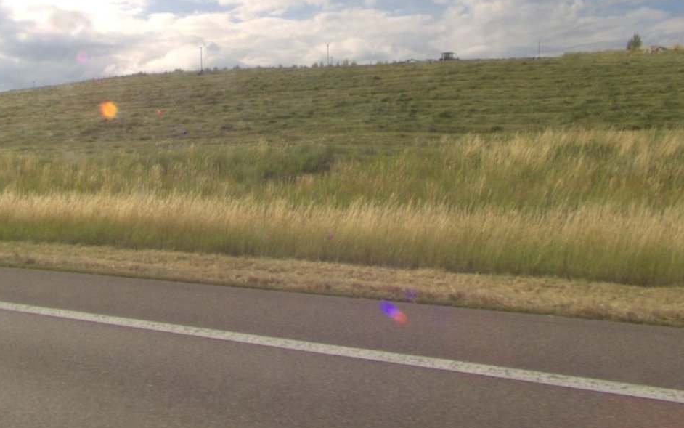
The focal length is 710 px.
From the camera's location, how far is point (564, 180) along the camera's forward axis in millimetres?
23053

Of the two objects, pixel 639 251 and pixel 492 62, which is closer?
pixel 639 251

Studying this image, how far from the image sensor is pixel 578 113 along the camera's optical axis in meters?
40.1

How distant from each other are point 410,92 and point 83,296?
46.0 m

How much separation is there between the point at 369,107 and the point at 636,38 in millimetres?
41568

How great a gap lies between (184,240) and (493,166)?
609 inches

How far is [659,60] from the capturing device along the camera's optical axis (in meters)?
66.0

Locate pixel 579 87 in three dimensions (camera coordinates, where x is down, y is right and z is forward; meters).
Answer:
(-8.49, 16.13, 51.71)

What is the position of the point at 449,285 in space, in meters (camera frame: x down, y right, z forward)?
(0.97, 1.51, 10.78)

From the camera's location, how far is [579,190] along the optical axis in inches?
860

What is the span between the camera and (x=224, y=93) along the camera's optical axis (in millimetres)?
67389

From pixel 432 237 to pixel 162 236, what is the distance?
5.69 m

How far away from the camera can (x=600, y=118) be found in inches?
1530

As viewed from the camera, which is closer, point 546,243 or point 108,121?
point 546,243

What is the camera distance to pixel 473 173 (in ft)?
81.5

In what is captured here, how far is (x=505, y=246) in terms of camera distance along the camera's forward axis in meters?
12.5

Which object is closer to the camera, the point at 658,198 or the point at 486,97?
the point at 658,198

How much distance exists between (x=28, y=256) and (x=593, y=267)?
31.0 feet

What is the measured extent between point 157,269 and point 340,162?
1994 cm

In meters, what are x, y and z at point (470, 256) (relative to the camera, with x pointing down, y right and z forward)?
(0.67, 2.09, 12.41)

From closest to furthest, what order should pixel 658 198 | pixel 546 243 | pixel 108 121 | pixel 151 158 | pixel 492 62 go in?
pixel 546 243 → pixel 658 198 → pixel 151 158 → pixel 108 121 → pixel 492 62

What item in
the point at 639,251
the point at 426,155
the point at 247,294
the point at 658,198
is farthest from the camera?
the point at 426,155

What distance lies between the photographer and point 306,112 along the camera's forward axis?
47.2 m
